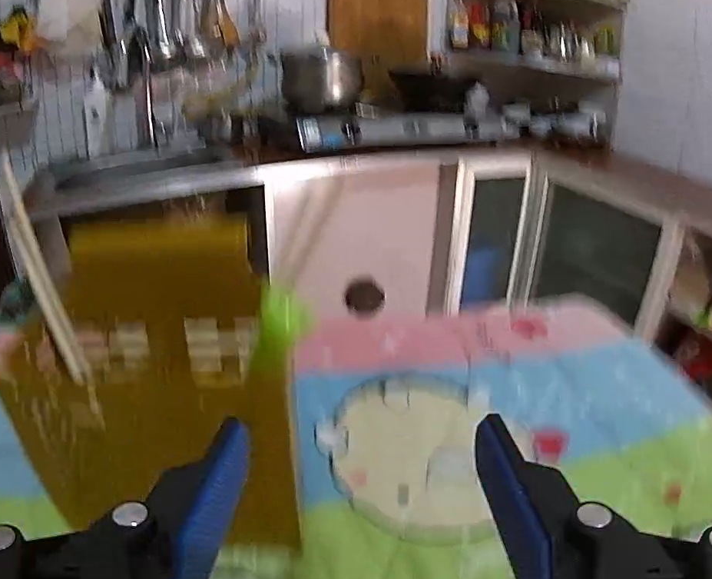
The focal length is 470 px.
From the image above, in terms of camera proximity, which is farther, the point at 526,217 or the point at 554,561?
the point at 526,217

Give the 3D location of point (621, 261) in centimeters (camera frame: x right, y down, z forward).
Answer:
(79.5, -8.8, 125.9)

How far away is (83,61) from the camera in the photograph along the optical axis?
118.5 cm

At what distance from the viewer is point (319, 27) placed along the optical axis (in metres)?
1.506

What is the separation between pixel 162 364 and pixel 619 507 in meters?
0.303

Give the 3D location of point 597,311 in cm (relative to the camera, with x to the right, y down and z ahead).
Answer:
(25.6, 2.3, 45.8)

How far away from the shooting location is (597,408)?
0.333m

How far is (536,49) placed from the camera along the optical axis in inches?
63.70

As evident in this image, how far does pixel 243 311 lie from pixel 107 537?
0.641 ft

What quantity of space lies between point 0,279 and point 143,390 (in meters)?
1.624

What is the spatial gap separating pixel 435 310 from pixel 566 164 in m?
0.652

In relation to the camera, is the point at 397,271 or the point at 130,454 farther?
the point at 397,271

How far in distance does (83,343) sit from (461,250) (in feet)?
4.383

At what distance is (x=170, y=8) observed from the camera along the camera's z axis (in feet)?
3.928

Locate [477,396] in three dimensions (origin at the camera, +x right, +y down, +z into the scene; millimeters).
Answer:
(95, 83, 355)

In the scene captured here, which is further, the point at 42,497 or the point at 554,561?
the point at 42,497

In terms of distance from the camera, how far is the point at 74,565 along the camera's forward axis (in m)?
0.061

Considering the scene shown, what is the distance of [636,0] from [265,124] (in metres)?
1.558

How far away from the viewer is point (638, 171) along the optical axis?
1.402 m

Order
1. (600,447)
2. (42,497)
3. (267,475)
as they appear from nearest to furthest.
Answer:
(267,475) → (42,497) → (600,447)

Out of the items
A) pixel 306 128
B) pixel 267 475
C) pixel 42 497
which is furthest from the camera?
pixel 306 128

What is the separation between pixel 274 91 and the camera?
1.511m

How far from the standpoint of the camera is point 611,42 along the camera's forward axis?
153.7cm
